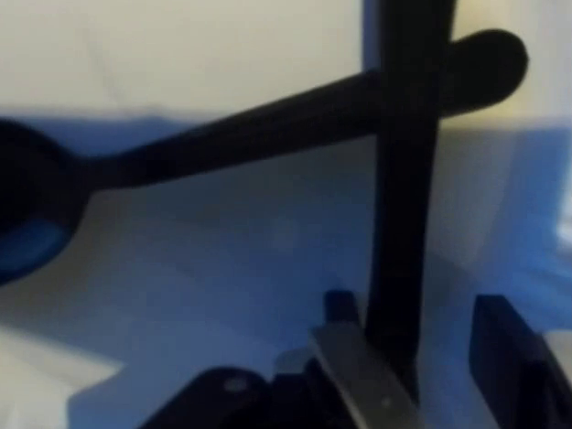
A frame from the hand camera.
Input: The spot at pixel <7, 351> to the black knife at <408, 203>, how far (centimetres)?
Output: Around 9.9 centimetres.
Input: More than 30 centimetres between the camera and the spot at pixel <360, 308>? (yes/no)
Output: no
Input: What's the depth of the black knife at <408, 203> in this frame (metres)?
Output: It's roughly 0.147 metres from the lens.
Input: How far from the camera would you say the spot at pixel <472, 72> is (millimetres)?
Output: Approximately 144 millimetres.
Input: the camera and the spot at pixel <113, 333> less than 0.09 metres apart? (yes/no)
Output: no
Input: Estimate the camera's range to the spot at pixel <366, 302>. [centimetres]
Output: That's 16.0 centimetres.
